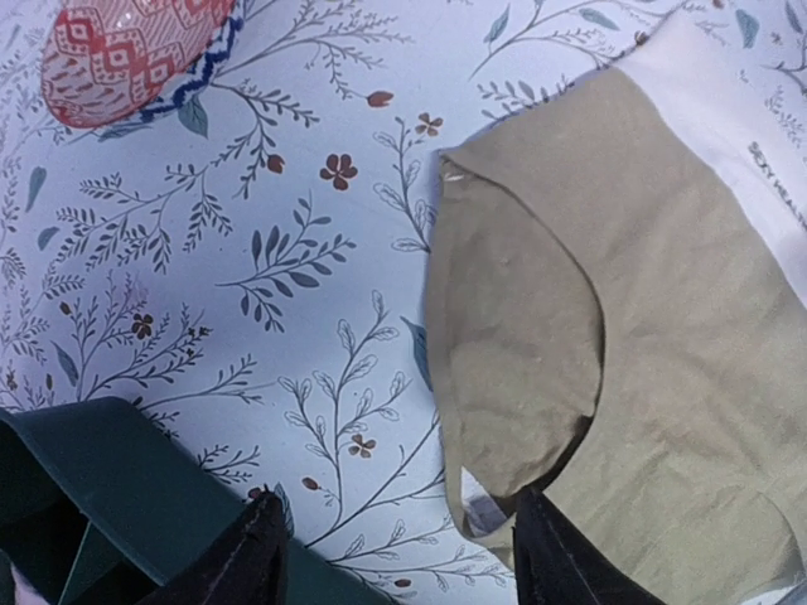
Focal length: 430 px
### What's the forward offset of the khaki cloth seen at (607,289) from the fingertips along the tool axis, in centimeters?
The khaki cloth seen at (607,289) is 9.9 centimeters ahead.

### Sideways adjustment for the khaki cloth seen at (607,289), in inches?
Close to 3.6 inches to the right.

